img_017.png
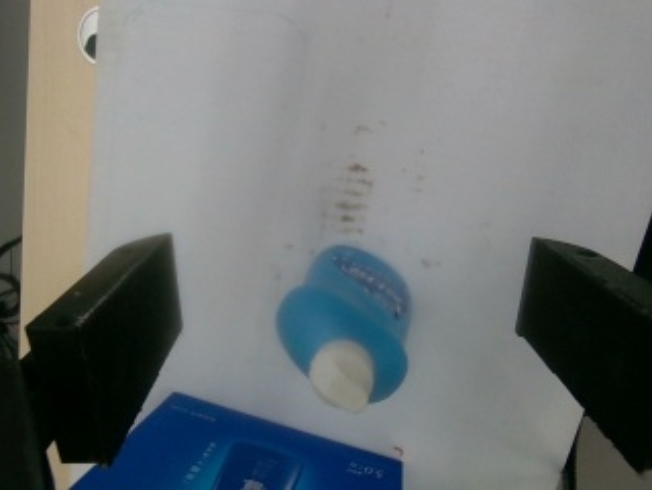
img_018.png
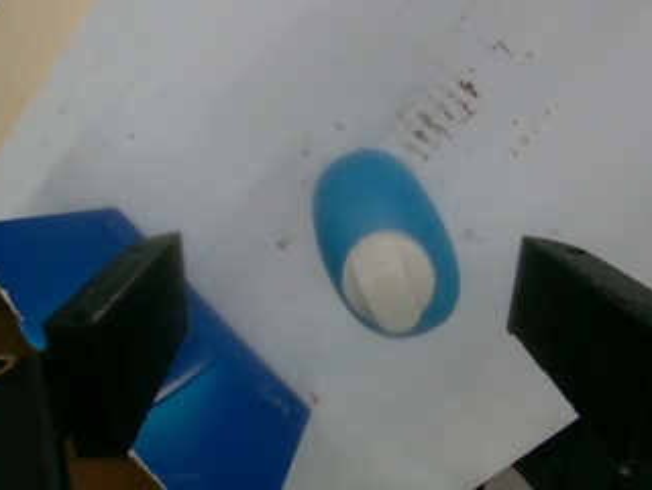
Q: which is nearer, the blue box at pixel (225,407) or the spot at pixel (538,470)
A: the blue box at pixel (225,407)
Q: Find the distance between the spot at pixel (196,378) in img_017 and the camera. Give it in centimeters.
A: 45 cm
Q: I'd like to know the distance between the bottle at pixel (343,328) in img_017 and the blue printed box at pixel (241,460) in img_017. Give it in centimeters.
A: 22 cm
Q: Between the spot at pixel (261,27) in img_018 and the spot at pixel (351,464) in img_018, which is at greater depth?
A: the spot at pixel (351,464) in img_018
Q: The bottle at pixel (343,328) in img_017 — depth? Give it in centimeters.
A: 24 cm
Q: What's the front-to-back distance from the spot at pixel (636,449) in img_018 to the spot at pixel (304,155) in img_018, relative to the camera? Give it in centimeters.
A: 27 cm
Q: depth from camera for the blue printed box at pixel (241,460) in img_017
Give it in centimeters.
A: 38 cm
